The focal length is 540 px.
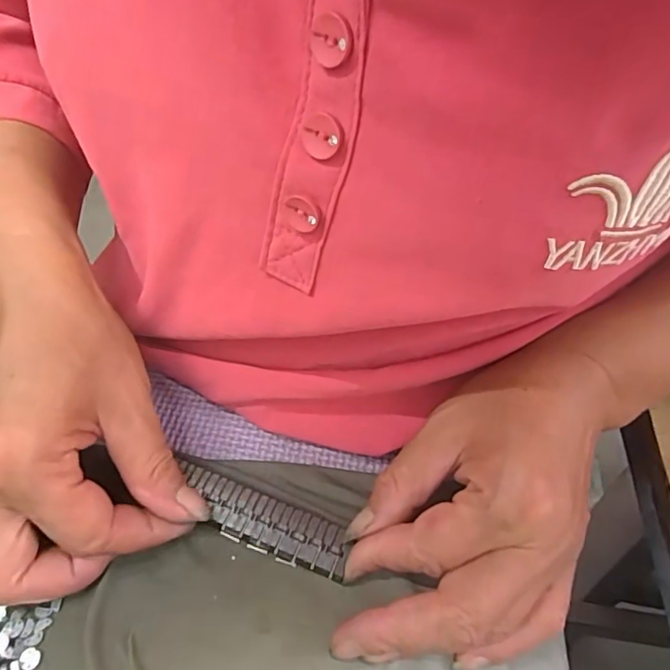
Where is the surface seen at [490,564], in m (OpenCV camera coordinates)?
(0.053, 0.078, 0.183)

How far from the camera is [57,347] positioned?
0.188m

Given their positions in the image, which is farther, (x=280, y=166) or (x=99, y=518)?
(x=99, y=518)

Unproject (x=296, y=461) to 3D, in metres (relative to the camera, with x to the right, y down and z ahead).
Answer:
(-0.018, 0.059, 0.254)

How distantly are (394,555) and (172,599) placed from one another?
88mm

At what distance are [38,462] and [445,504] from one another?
0.136 metres

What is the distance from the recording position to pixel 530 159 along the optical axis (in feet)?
0.430

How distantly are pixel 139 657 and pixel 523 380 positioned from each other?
0.176 m

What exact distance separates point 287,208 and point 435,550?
12.6 cm

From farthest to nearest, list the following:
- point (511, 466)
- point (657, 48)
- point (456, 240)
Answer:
point (511, 466)
point (456, 240)
point (657, 48)

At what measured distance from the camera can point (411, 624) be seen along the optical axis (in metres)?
0.179

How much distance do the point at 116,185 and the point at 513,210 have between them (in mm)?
149

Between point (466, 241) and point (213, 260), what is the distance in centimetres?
9.8

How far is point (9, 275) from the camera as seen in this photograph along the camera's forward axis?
200mm

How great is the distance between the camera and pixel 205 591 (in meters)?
0.212

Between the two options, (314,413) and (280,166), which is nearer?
(280,166)

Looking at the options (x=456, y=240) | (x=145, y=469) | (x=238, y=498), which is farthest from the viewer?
(x=238, y=498)

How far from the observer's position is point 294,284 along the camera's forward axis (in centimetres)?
18.8

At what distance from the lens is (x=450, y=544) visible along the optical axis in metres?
0.184

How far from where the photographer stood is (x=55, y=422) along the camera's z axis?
17.9cm

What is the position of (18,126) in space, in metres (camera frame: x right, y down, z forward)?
(-0.140, -0.092, 0.239)

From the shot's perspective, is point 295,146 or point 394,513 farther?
point 394,513

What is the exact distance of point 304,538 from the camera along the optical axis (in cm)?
21.8
